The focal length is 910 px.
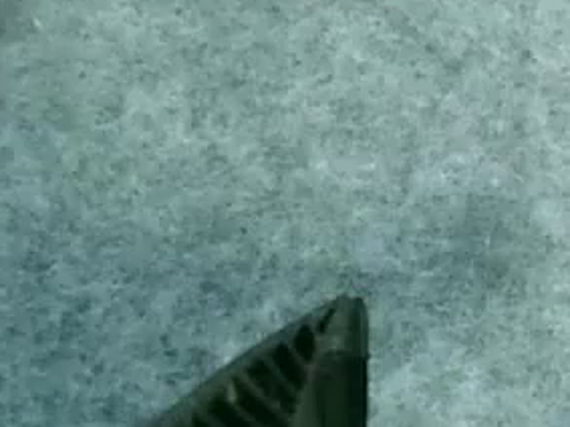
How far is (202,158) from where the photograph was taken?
0.518 ft

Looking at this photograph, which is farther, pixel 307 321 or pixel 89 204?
pixel 89 204

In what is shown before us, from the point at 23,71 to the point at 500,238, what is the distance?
86mm

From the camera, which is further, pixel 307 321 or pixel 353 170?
pixel 353 170

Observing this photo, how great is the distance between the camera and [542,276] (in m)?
0.155

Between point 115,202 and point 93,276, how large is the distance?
0.041 feet

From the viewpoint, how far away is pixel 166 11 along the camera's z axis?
164 mm

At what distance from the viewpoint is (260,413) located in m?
0.105

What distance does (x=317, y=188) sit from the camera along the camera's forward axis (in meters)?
0.157

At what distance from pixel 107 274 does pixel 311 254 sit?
0.106ft

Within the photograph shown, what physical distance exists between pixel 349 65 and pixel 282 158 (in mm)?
21

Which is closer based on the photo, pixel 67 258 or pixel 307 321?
pixel 307 321

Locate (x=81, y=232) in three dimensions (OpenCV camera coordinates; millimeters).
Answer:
(-32, 3, 154)

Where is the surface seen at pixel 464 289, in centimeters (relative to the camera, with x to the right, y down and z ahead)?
(3.0, 1.3, 15.4)

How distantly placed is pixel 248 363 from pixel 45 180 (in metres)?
0.063

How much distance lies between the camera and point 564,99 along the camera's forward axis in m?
0.163

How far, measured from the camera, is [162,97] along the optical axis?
16.0 cm

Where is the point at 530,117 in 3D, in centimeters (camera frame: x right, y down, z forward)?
(4.5, -1.7, 16.2)

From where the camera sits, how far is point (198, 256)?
6.05 inches

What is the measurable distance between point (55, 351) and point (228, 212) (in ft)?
0.110

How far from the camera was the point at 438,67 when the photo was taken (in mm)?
163
